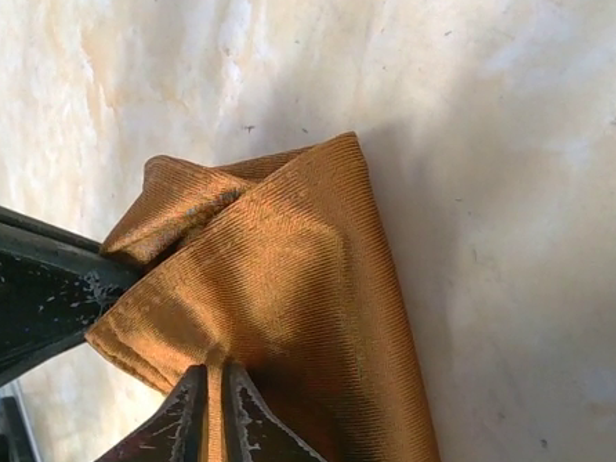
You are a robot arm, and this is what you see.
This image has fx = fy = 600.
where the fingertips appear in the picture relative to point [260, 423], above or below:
above
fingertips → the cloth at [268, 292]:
3 cm
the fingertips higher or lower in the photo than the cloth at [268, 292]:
lower
